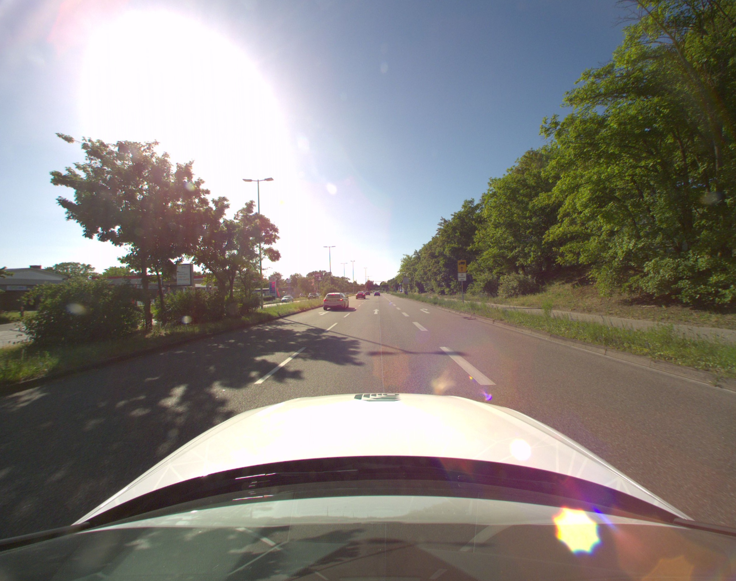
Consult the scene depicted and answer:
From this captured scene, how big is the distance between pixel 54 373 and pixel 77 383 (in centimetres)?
64

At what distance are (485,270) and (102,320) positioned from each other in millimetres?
26223

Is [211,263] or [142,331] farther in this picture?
[211,263]

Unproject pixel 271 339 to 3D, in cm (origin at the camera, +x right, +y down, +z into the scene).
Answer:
(-342, 167, 925)

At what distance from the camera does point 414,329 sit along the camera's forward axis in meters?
10.9

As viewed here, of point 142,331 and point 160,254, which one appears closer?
point 142,331

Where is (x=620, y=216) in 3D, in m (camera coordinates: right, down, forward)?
(10.28, -2.98, 11.44)

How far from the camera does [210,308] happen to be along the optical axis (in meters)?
12.3

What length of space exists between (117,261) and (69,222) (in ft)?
7.33

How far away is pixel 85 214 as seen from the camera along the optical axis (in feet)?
25.6

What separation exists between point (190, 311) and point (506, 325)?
1331cm

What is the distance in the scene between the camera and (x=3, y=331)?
19.0 meters

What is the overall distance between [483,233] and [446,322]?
1569 cm

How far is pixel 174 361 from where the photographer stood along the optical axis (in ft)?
21.2

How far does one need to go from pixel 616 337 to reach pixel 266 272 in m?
17.6

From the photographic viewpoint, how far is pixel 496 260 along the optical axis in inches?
1122

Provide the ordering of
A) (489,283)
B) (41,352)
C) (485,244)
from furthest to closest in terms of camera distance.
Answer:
(485,244) > (489,283) > (41,352)

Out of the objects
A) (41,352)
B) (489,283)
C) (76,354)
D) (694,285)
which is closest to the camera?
(76,354)

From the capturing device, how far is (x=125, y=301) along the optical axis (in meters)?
8.47

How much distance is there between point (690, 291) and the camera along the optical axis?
29.2 feet

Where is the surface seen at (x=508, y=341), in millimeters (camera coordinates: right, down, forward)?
(3912, 1511, 7975)

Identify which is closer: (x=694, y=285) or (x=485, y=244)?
(x=694, y=285)

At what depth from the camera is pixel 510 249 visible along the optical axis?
83.3 feet
